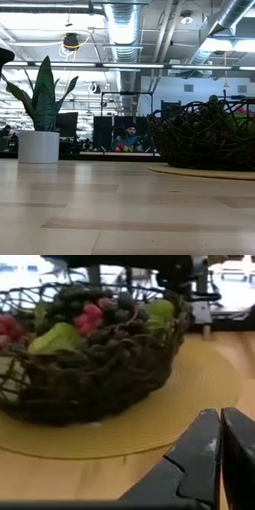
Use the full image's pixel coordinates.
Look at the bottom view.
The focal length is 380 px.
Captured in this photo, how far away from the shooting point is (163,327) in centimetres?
41.7

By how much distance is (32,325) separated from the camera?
0.60 m

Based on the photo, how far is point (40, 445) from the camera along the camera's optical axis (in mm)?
422

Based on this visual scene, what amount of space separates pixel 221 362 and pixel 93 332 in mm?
246

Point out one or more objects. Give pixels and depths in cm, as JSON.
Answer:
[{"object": "basket", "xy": [56, 362], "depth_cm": 38.4}]

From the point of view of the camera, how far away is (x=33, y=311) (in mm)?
600

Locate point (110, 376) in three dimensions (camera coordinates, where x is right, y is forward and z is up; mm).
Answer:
(-16, 399, 7)

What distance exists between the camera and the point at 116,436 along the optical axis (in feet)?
1.40

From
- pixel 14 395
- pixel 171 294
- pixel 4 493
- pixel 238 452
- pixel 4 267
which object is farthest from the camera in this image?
pixel 4 267

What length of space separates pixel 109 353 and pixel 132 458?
0.11 meters

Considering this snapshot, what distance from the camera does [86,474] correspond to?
1.236 ft

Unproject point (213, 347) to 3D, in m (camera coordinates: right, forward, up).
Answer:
(0.149, 0.651, 0.061)

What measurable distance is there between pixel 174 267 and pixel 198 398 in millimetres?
307

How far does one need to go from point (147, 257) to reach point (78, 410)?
1.324 ft

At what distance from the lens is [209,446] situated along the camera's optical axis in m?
0.08

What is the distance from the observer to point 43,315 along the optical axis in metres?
0.59

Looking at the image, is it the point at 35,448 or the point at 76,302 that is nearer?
the point at 35,448

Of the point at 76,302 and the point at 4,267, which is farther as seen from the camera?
the point at 4,267
